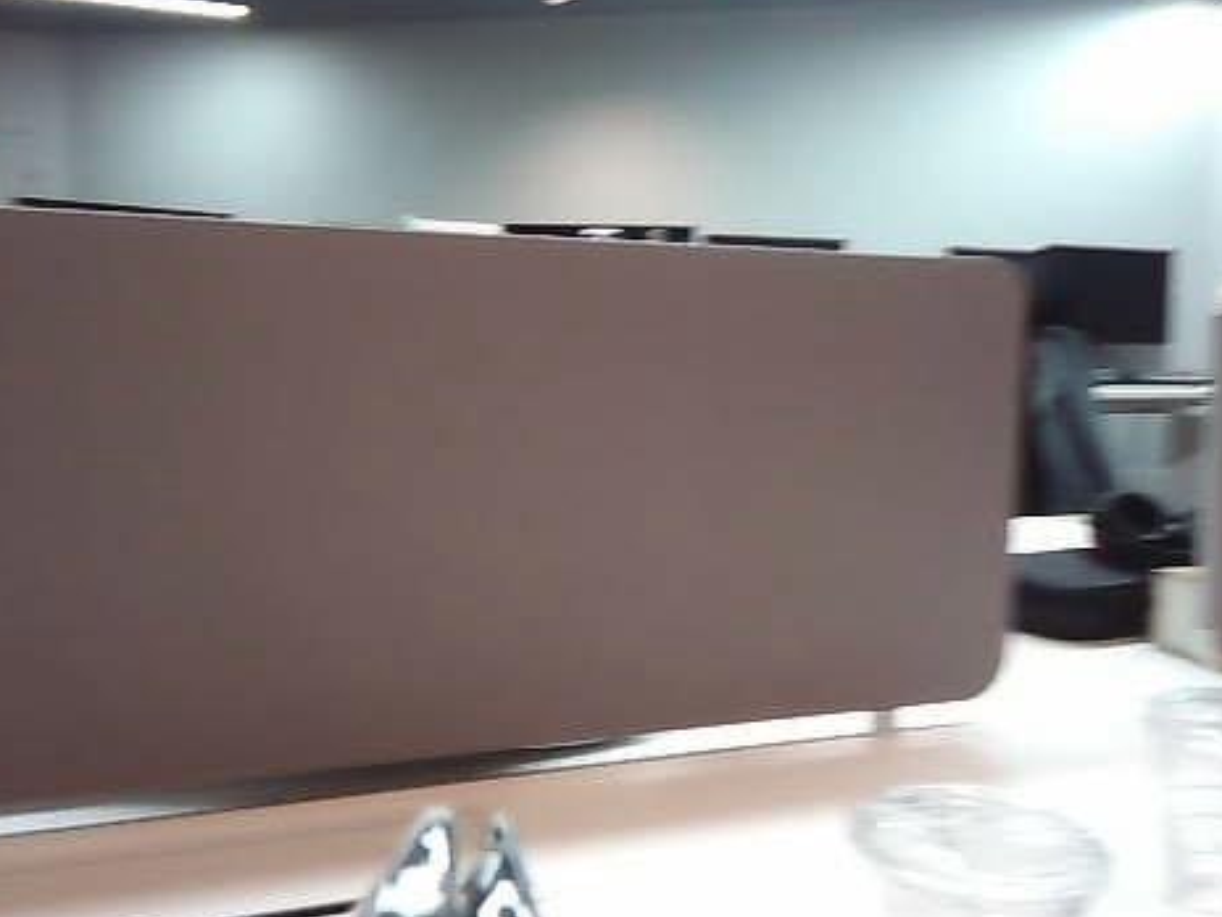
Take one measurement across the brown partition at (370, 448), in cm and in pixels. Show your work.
True size ~ 32.3 cm
Opposite edges: (370, 230), (370, 762)
Size in the image = 762 - 230 = 532 px
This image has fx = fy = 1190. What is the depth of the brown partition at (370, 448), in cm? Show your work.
Depth = focal length * true size / size in the image = 1190 * 32.3 / 532 = 72.2 cm
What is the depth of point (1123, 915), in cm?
62.2
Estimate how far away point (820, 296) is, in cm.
81.9
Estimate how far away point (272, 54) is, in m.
5.305
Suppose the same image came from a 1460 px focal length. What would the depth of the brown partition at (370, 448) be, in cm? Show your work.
Depth = focal length * true size / size in the image = 1460 * 32.3 / 532 = 88.6 cm
